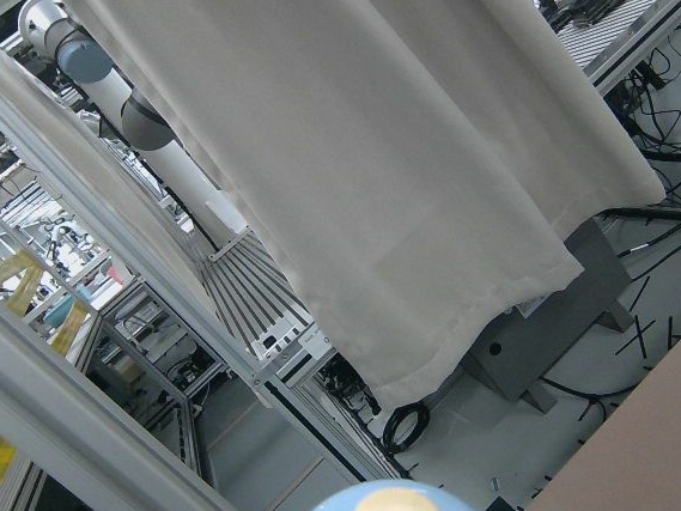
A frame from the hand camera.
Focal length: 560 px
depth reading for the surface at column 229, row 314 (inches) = 50.6
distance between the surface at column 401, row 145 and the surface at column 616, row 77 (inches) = 19.0
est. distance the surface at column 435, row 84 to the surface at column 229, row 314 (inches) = 28.1
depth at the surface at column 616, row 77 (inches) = 41.3
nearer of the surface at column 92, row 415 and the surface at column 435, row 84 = surface at column 92, row 415
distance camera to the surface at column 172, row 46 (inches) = 32.2
